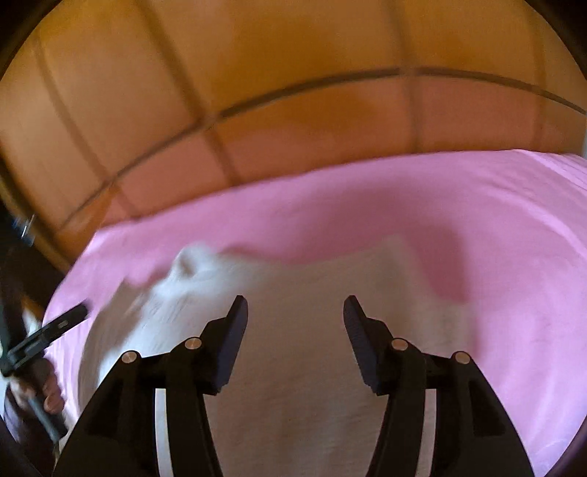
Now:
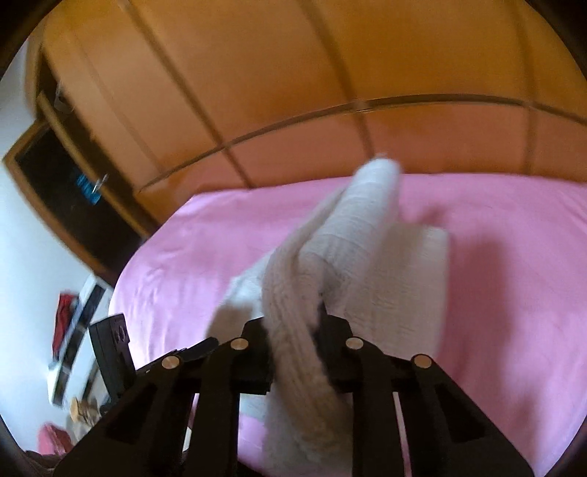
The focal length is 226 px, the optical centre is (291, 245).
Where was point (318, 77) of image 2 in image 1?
[169, 101]
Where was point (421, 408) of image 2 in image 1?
on the gripper
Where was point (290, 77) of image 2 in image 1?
[147, 107]
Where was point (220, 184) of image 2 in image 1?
[116, 218]
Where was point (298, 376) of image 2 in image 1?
moved
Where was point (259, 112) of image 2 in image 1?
[129, 145]
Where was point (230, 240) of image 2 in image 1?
[115, 273]
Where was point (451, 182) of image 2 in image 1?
[309, 181]
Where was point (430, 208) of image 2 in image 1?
[276, 215]
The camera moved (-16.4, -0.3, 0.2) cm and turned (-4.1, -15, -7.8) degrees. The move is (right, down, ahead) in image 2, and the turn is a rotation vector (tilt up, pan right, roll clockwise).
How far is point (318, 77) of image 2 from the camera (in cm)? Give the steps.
In image 1: (169, 101)
Lens distortion: too large to triangulate
Depth by eye ~ 35.3 cm
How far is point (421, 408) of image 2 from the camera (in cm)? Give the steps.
In image 1: it moves with the camera, so can't triangulate
Depth by eye ~ 4.7 cm
